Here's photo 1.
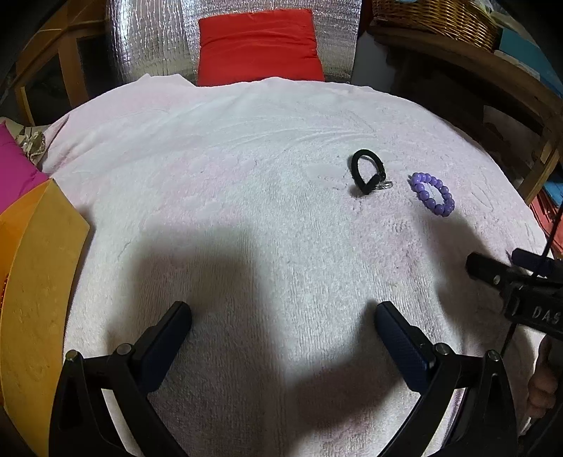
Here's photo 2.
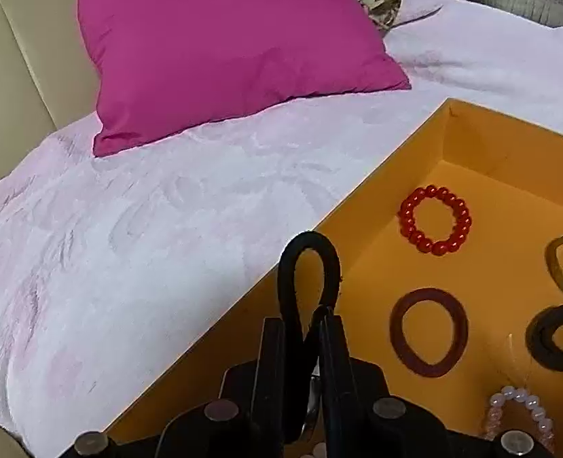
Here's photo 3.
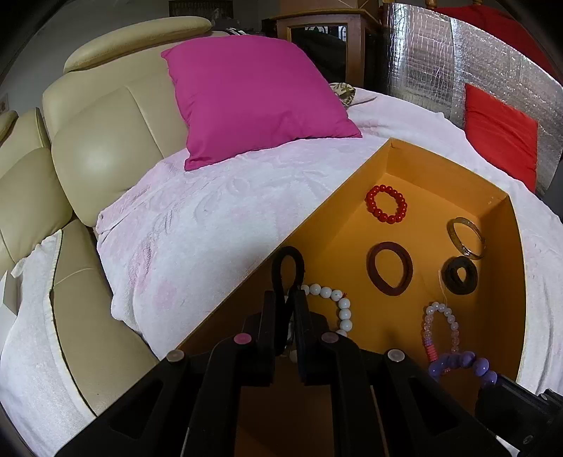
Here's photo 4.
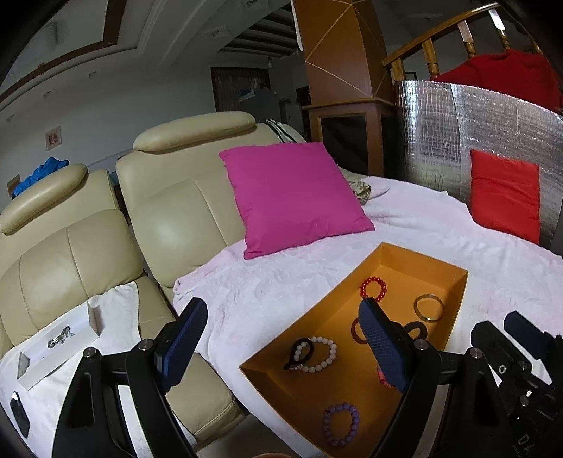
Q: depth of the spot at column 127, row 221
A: 648 mm
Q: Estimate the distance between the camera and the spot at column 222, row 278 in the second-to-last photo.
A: 204 mm
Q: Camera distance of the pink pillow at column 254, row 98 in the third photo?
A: 336 mm
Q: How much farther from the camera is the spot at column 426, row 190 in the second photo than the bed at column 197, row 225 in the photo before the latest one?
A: 49 mm
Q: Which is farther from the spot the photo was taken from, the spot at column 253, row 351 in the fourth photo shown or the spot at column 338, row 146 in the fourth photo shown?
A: the spot at column 338, row 146 in the fourth photo shown
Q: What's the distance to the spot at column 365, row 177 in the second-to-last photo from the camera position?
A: 218 mm
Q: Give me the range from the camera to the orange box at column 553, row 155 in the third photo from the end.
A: 270 mm
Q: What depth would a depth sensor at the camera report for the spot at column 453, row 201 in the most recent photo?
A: 585 mm
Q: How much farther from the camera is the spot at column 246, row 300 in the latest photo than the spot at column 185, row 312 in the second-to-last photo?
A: 249 mm
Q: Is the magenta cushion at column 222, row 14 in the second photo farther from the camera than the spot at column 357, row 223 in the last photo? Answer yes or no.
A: no
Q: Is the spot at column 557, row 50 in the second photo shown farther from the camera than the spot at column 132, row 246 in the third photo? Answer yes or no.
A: yes
